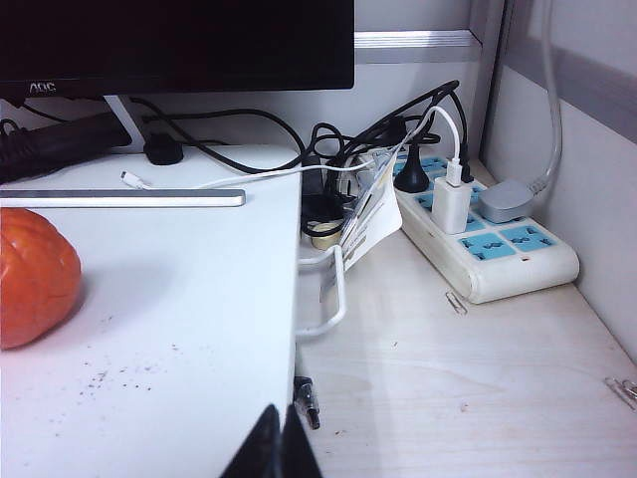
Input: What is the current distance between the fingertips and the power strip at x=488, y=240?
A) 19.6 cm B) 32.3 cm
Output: B
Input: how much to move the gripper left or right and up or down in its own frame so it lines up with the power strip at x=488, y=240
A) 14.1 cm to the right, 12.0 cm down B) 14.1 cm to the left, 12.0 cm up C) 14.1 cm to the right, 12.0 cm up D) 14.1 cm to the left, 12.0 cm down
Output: A
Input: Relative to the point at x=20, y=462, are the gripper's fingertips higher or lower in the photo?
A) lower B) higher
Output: B
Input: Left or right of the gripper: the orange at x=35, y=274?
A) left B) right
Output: A
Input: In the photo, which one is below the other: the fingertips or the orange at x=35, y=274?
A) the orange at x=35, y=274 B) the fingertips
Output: B
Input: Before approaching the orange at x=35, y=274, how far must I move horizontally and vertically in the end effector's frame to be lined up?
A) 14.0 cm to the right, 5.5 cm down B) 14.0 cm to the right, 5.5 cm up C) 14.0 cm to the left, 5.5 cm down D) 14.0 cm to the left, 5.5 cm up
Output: C
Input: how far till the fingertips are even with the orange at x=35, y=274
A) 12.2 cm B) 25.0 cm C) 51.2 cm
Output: A
